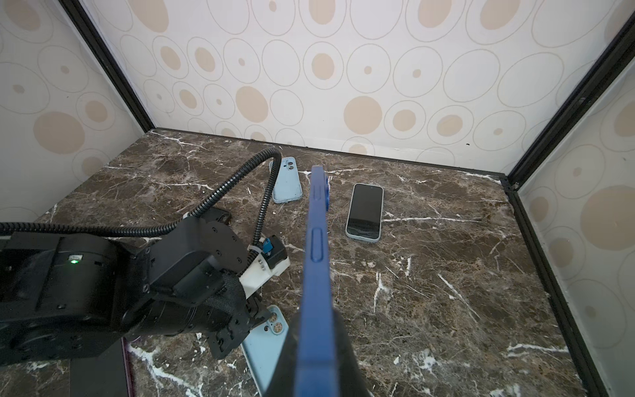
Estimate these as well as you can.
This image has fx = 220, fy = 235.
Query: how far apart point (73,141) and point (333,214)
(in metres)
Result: 0.768
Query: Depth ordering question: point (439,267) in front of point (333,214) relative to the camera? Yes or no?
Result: yes
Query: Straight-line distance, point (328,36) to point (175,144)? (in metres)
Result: 0.560
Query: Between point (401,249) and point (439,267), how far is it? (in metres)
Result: 0.073
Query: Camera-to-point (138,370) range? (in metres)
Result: 0.338
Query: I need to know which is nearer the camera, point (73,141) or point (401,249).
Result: point (401,249)
